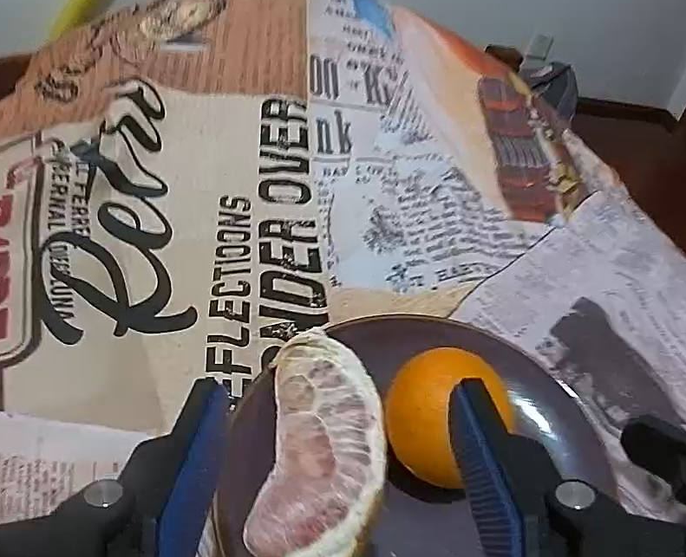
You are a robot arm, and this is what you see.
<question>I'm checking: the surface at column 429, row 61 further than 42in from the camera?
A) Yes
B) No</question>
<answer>B</answer>
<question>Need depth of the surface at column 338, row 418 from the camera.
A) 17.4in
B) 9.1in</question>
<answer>B</answer>
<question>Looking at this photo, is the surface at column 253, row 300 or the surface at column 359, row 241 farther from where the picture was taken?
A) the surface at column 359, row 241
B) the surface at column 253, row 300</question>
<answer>A</answer>
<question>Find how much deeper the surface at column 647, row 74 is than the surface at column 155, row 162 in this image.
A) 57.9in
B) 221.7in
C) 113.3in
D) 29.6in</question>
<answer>A</answer>
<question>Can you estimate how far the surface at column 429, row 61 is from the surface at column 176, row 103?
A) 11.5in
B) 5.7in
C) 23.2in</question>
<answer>A</answer>
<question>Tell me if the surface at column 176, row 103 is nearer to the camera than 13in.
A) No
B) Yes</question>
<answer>A</answer>
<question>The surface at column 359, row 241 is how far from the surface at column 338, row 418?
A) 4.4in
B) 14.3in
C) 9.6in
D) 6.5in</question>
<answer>D</answer>
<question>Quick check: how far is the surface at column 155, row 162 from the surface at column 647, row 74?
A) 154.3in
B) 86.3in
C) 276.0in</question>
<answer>B</answer>
